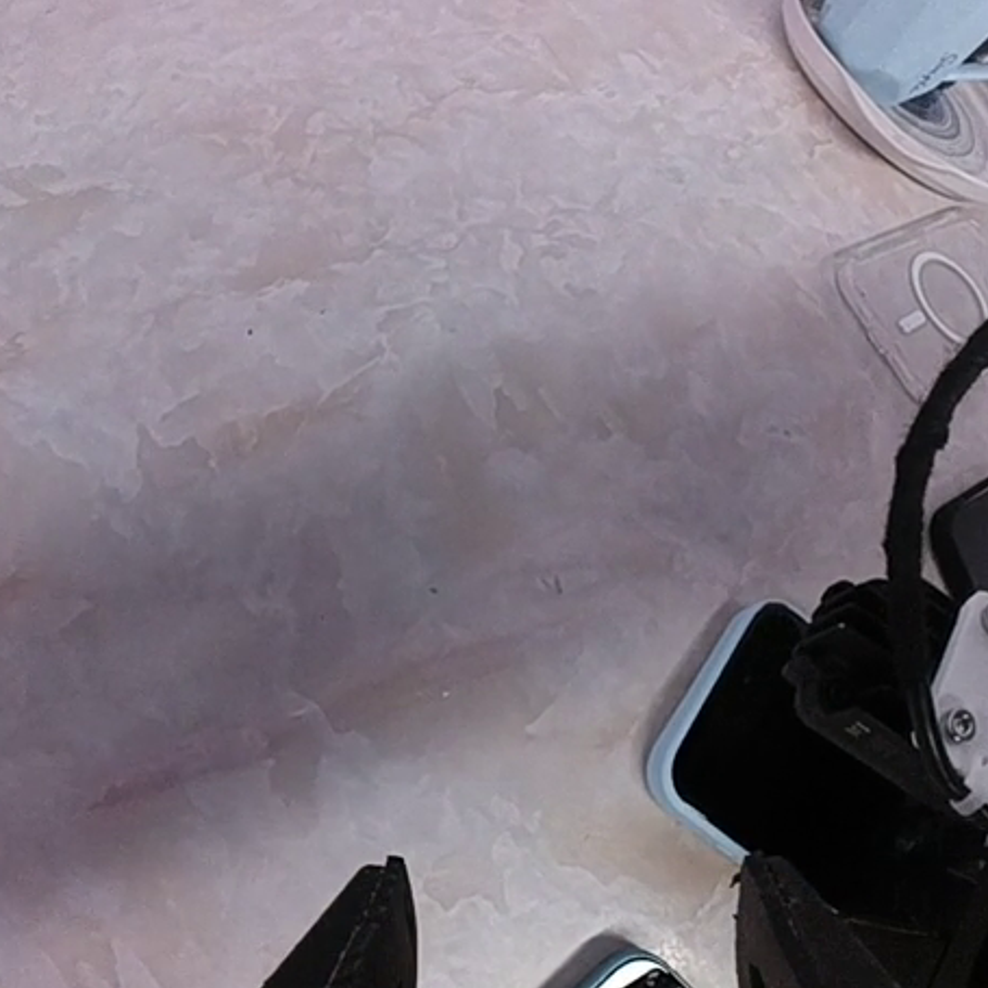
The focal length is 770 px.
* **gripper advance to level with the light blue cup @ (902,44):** 311mm
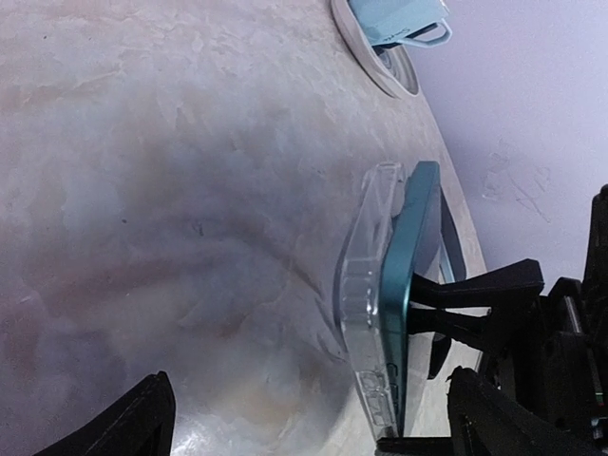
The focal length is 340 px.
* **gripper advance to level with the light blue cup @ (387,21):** 320mm
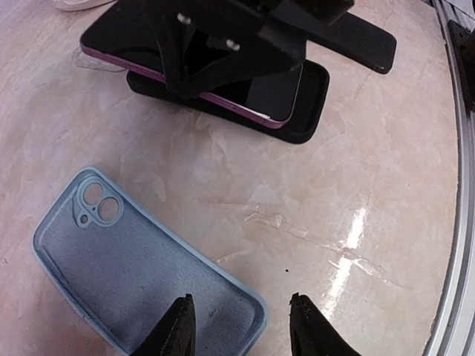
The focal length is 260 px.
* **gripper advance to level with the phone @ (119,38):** 94mm
